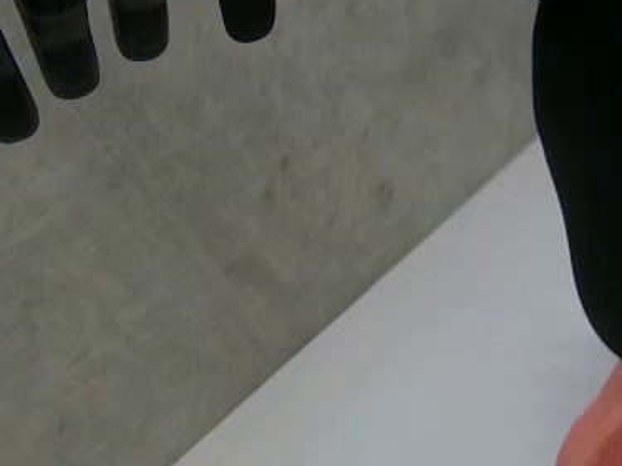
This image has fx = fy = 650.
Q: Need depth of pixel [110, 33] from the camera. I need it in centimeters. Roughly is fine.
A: 64cm
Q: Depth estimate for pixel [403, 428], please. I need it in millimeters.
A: 428mm
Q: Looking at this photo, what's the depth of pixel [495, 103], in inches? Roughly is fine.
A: 32in
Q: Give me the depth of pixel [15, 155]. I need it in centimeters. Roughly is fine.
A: 59cm
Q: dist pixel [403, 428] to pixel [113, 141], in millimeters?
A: 393mm
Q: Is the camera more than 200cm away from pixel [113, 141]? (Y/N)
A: N
